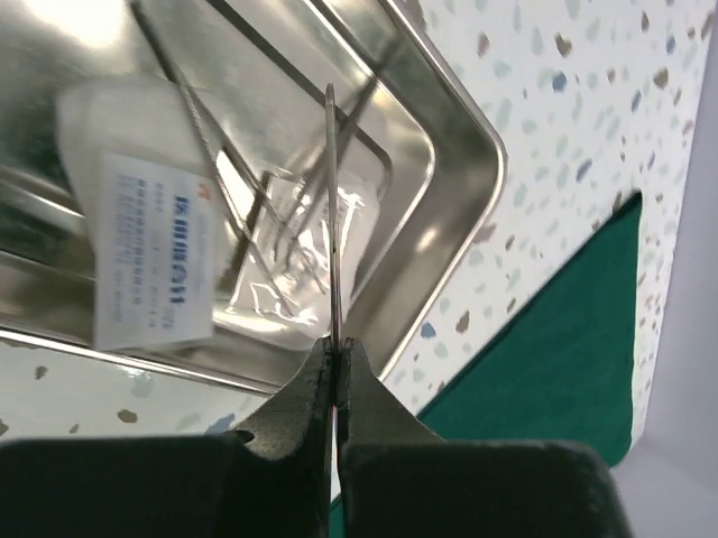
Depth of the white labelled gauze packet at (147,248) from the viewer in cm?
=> 14.9 centimetres
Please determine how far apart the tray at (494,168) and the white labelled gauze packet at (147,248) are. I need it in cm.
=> 16.3 centimetres
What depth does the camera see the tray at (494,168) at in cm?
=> 22.1 centimetres
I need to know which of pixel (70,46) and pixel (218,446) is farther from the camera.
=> Pixel (70,46)
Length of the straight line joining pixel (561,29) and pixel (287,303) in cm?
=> 23.8 centimetres
